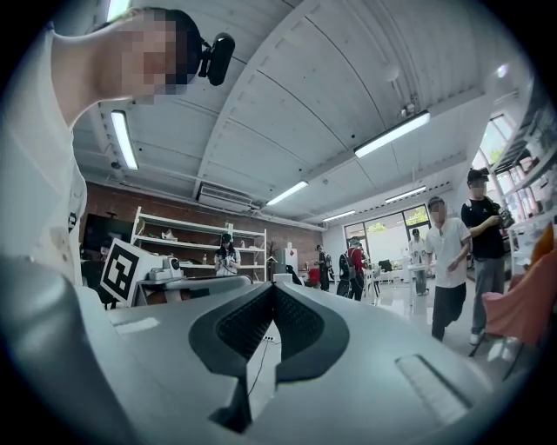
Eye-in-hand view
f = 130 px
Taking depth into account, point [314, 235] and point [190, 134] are 567.7 cm apart.
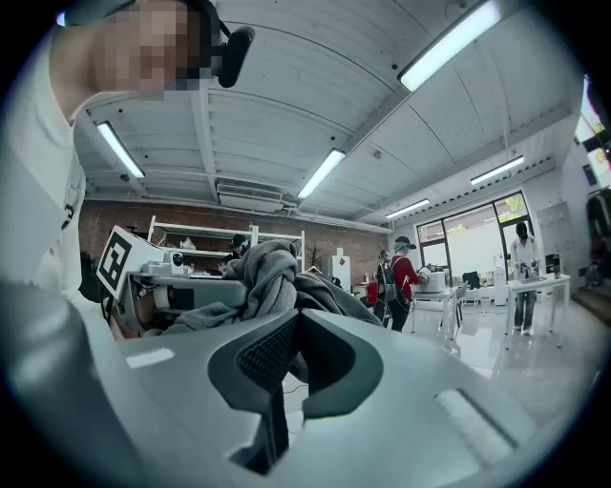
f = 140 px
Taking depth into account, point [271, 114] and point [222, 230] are 197.0 cm apart.
